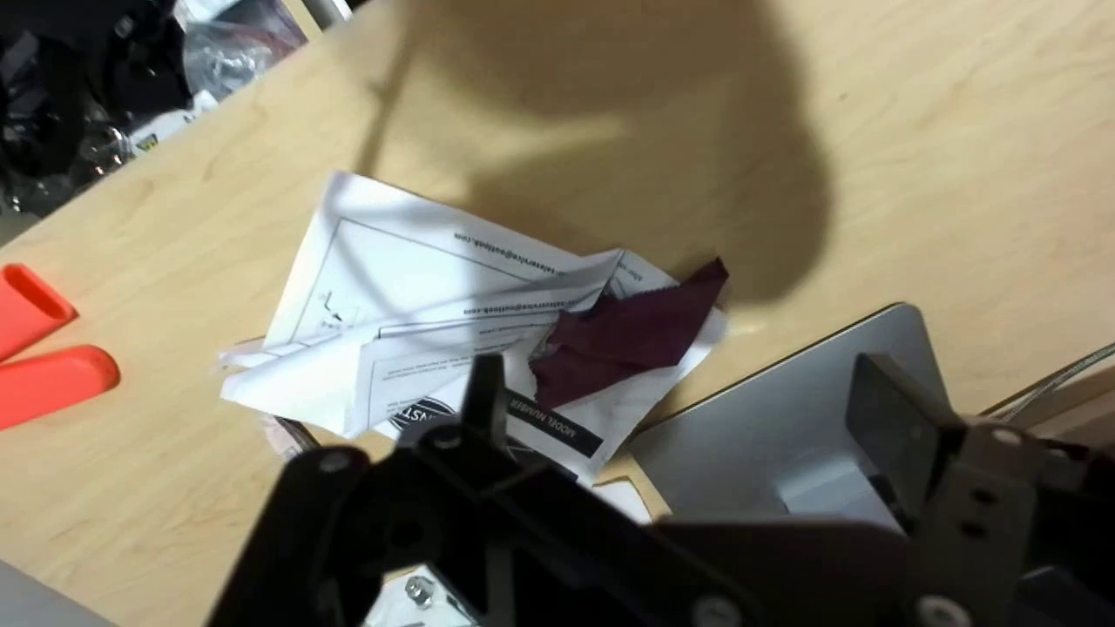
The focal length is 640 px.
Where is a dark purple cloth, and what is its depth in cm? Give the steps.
Location: (632, 336)
Edges: (532, 368), (713, 303)
Size in the image = √((713 − 532)² + (368 − 303)²) = 192 px
True size ≈ 13.4 cm
Depth = focal length × true size ÷ size in the image = 640 × 13.4 ÷ 192 = 44.7 cm
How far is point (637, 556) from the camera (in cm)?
7.9
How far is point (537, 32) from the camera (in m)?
0.350
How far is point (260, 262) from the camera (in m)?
0.393
